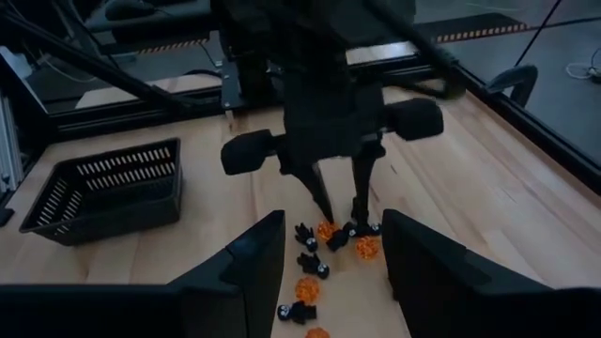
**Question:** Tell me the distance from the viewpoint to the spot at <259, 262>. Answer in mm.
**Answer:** 70 mm

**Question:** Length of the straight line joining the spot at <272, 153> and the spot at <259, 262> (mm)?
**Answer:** 210 mm

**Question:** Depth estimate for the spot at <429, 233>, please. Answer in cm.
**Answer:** 8.5 cm

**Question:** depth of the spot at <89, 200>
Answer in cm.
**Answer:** 40.1 cm

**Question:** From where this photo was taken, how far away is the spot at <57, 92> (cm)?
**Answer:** 240.7 cm

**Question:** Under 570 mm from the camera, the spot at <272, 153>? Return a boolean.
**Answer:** true

